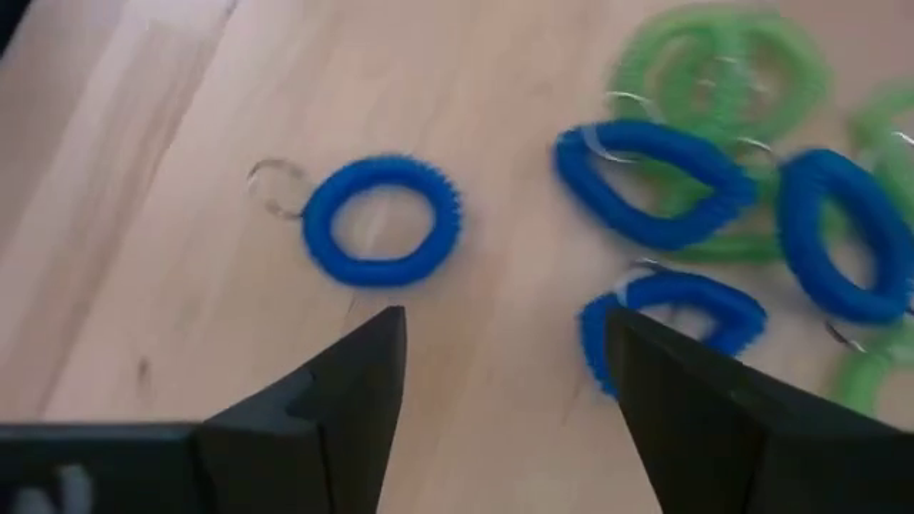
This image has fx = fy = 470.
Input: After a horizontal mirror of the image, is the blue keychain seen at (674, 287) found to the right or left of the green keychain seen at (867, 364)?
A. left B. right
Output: B
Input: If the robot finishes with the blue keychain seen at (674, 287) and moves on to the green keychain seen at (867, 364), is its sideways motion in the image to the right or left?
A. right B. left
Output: A
